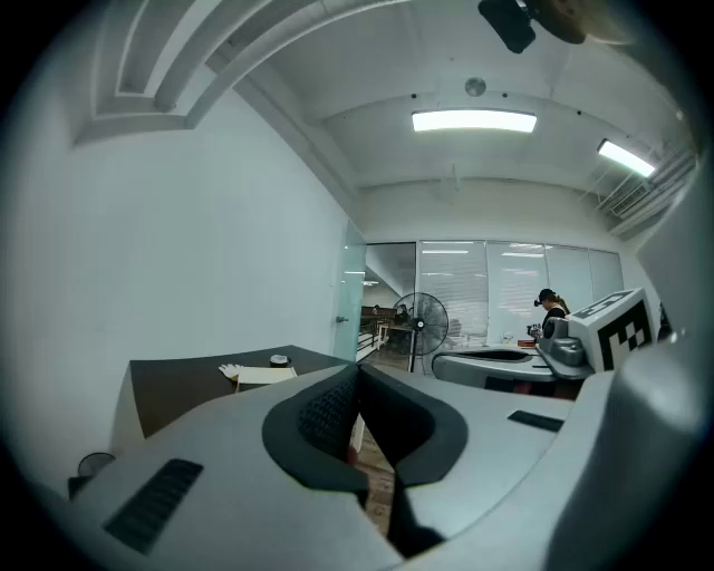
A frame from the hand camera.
Question: What distance separates pixel (514, 272) from the camera?
Answer: 2.37 metres

Question: Please tell me whether pixel (420, 258) or pixel (320, 170) is farther from the camera.
Answer: pixel (420, 258)

Question: Say how much deeper pixel (465, 189) sits than pixel (324, 242).
Answer: 0.76 metres

Question: What's the distance to pixel (283, 273) from the camera position?
Answer: 1.44 metres

Question: i need the depth for pixel (289, 279)
Answer: 1.51 metres

